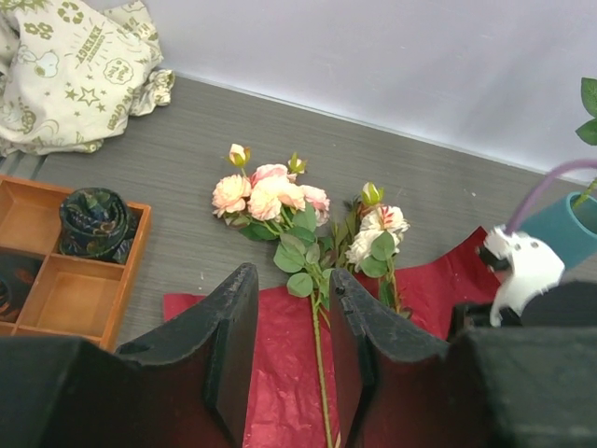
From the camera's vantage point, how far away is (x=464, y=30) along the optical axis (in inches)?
25.20

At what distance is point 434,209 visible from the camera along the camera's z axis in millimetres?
714

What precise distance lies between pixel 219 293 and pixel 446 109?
2.487ft

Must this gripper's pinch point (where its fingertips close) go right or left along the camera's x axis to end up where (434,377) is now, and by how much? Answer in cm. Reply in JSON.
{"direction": "right", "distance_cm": 1.7}

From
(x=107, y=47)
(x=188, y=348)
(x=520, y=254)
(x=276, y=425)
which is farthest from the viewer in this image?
(x=107, y=47)

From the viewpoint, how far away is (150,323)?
48.1 centimetres

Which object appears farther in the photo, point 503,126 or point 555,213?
point 503,126

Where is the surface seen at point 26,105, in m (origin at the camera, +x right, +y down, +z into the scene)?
(-0.353, -0.154, 0.519)

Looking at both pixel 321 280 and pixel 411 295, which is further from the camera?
pixel 411 295

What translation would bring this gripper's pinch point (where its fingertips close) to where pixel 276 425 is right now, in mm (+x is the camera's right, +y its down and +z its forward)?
(-23, 212, 309)

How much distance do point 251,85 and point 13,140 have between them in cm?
39.0

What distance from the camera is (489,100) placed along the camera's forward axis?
744 millimetres

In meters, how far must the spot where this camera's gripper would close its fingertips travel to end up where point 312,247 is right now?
0.388

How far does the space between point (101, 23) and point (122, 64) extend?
0.070 metres

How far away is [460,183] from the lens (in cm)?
77.0

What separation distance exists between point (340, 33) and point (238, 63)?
0.183 m

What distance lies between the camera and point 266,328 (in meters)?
0.515

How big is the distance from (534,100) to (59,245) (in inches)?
31.65

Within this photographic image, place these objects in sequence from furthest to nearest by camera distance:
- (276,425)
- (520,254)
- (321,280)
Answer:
(321,280) > (276,425) > (520,254)

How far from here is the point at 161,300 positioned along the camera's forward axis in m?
0.498

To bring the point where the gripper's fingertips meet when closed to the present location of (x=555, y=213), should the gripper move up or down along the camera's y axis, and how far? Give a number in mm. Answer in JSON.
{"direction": "up", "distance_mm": 32}

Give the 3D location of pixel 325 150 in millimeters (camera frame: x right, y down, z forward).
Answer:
(47, -129, 714)

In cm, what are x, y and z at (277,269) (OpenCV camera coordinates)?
(-2.9, 6.3, 56.5)

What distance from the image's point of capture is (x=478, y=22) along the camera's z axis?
2.060 feet

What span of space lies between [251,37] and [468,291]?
0.528 meters

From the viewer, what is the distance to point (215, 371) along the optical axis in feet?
0.243

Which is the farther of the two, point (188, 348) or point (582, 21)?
point (582, 21)
